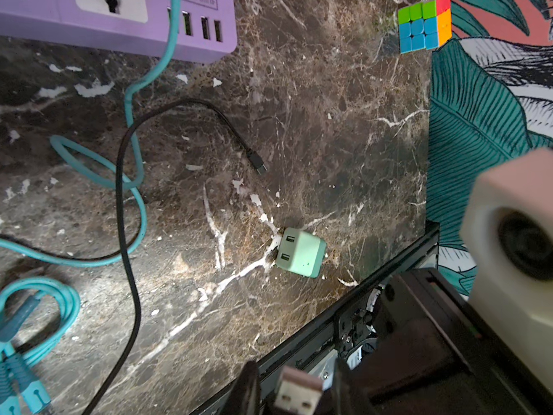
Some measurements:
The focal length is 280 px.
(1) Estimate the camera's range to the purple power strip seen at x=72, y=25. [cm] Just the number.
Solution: 14.5
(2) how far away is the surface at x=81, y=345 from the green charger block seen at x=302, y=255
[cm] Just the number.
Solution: 18.2
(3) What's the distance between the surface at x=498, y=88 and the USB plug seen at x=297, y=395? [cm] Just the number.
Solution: 64.3
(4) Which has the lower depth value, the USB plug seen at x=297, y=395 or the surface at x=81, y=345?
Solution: USB plug seen at x=297, y=395
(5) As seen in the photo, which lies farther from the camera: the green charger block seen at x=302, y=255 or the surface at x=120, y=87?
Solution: green charger block seen at x=302, y=255
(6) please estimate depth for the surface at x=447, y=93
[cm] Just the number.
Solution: 57.0
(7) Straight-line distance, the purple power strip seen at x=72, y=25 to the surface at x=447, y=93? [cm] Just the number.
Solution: 63.8
